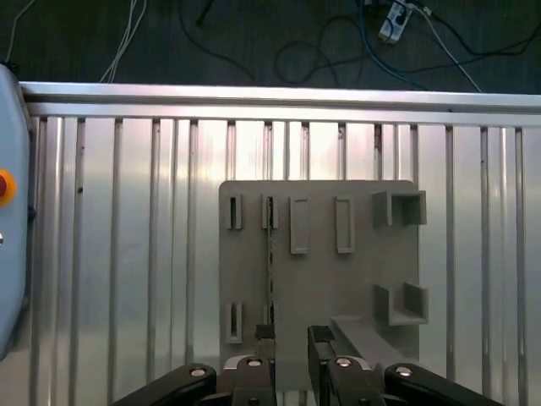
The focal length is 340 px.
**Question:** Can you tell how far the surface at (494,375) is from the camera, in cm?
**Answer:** The depth is 35.5 cm.

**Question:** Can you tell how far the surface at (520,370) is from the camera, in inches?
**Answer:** Depth: 14.1 in.

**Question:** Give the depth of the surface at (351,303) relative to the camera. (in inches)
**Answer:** Looks like 13.6 in.

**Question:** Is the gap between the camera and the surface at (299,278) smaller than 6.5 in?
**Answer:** Nope

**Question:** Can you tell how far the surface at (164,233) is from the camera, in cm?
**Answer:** Roughly 35.1 cm from the viewpoint.

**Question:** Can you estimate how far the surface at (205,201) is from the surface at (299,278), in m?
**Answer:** roughly 0.126 m

